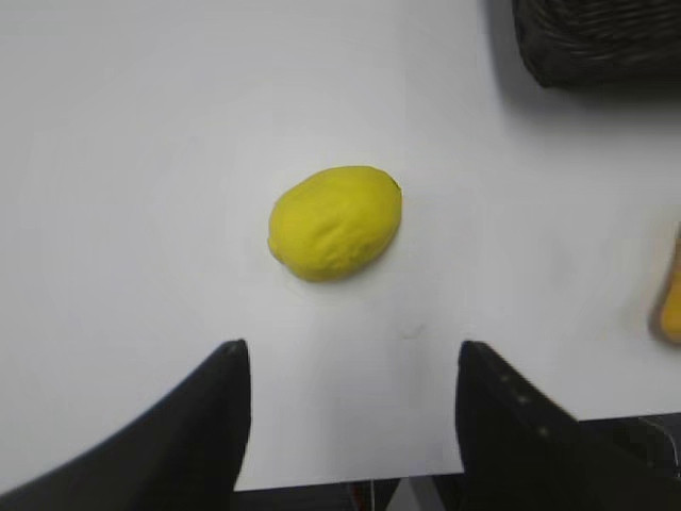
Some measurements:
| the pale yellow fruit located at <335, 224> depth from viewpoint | 29 centimetres. |
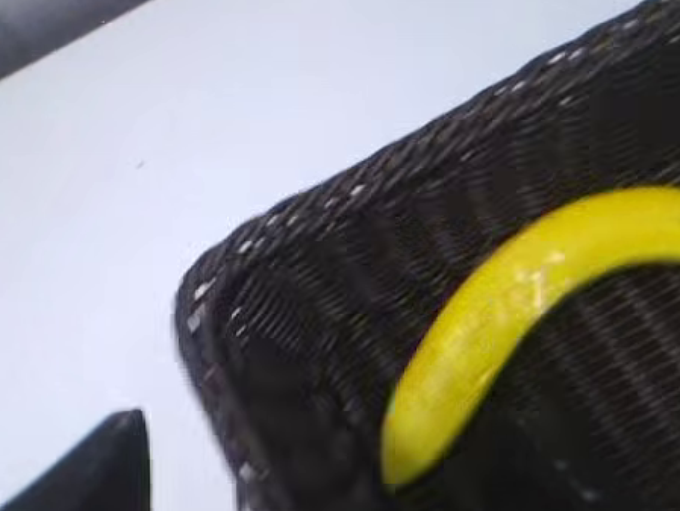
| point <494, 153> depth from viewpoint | 32 centimetres. |
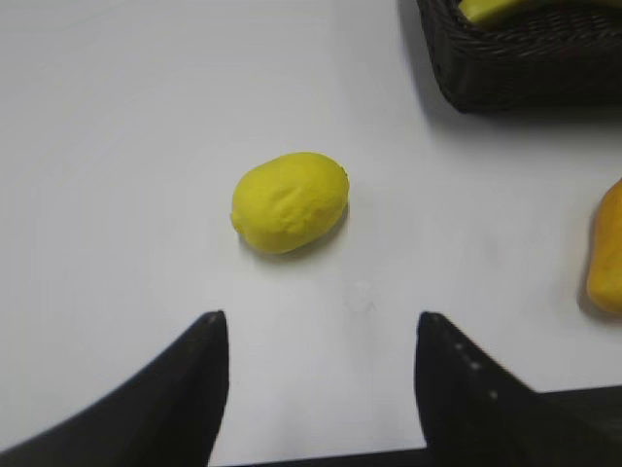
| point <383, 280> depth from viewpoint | 34 centimetres. |
